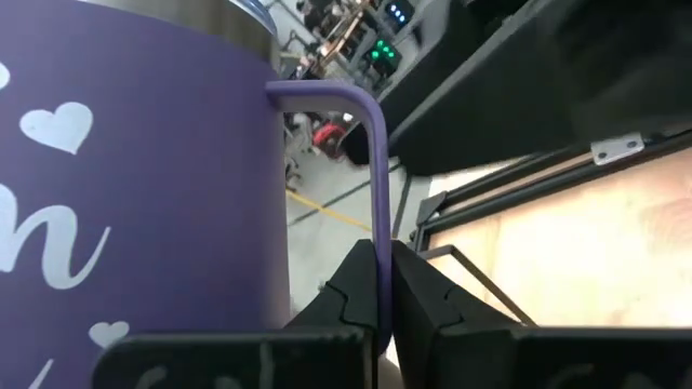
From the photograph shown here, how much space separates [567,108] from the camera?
0.068 m

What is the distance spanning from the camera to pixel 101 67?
0.208 ft

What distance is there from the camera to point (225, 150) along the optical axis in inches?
3.03

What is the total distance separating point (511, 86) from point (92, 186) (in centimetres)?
8.1

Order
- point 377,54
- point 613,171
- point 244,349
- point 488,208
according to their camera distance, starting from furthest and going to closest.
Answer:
point 377,54, point 488,208, point 613,171, point 244,349

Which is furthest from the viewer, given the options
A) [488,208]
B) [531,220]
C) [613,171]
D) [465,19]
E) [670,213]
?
[488,208]

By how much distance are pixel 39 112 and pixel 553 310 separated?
0.451 m

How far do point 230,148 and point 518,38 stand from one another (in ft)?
0.205

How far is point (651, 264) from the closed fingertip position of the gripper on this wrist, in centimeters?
36.9

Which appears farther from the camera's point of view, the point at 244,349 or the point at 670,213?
the point at 670,213

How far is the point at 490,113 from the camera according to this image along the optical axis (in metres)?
0.070

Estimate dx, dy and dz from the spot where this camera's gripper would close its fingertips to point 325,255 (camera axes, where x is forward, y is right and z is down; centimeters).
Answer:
(281.3, -19.8, 45.8)

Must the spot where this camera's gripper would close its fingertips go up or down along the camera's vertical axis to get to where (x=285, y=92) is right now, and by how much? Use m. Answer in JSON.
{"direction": "up", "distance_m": 0.046}

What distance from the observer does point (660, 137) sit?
0.391 m

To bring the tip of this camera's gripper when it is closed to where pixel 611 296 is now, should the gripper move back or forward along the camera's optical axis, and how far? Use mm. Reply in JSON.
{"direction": "forward", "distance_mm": 239}

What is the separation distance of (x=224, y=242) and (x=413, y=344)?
0.151 feet

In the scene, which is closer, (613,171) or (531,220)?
(613,171)

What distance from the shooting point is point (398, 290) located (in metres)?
0.083

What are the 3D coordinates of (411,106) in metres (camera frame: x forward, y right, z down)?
(0.121, 0.022, -0.032)

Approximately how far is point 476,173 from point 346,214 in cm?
254.8

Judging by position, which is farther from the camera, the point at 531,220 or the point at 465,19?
the point at 531,220

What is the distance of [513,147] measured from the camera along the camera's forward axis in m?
0.071

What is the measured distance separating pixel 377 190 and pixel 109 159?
0.057m

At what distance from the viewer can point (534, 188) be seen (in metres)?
0.495

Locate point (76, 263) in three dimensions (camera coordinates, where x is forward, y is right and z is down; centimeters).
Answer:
(6.1, -4.8, 1.1)

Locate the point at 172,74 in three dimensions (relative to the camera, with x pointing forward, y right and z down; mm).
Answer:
(69, -35, -25)

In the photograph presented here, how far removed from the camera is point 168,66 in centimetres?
6.9
